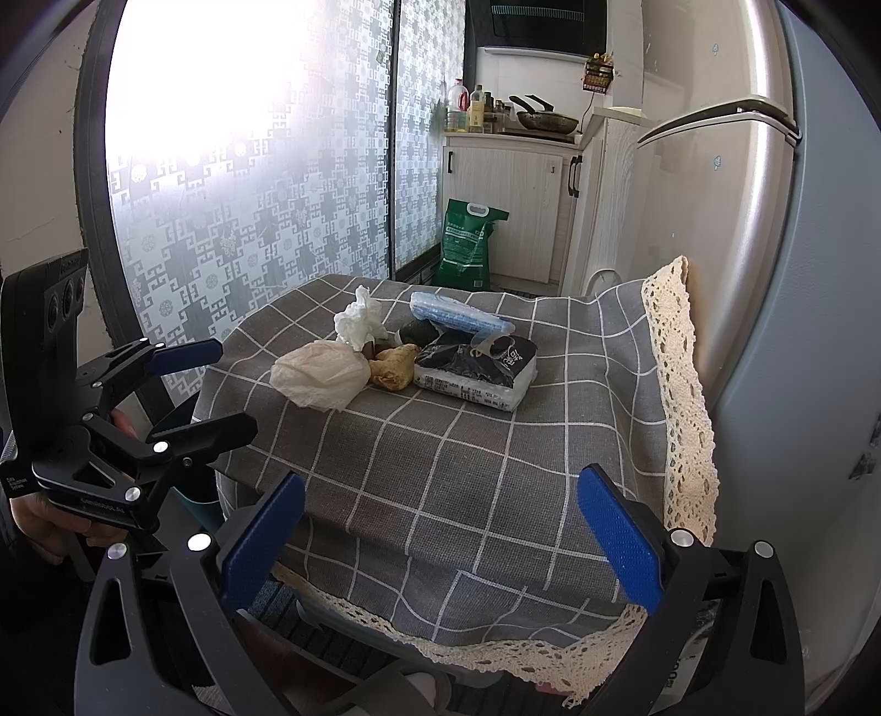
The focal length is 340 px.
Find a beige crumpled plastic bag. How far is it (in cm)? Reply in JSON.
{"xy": [322, 377], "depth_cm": 18.6}
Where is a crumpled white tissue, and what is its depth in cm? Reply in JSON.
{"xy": [358, 322], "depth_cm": 23.2}
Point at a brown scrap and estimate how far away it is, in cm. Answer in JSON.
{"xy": [393, 366], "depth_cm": 21.9}
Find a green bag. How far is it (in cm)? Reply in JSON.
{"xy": [468, 248], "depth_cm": 138.8}
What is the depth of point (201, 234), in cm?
44.4
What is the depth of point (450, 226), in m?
1.389
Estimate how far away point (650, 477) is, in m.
0.180
